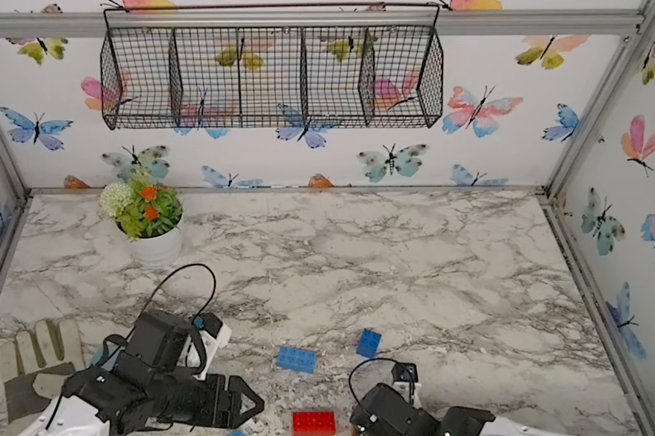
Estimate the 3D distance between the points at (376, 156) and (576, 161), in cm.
41.5
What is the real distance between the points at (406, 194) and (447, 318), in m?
0.325
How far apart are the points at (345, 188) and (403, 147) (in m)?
0.154
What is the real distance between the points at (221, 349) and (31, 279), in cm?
51.1
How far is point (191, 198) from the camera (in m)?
1.240
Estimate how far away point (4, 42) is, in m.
0.992
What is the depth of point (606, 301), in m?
1.102
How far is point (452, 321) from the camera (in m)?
1.028
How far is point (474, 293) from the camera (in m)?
1.067
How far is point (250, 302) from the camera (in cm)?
104.8
